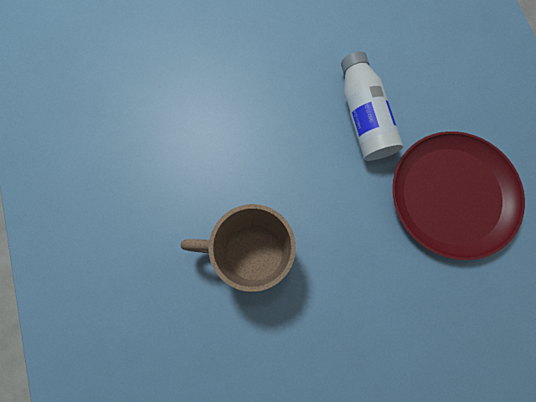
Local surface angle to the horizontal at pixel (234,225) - 83 deg
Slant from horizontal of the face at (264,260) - 0 deg
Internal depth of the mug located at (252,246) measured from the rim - 0.066 m
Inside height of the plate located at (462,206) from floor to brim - 0.012 m
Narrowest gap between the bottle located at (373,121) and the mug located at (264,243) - 0.119 m
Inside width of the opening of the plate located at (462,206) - 0.138 m
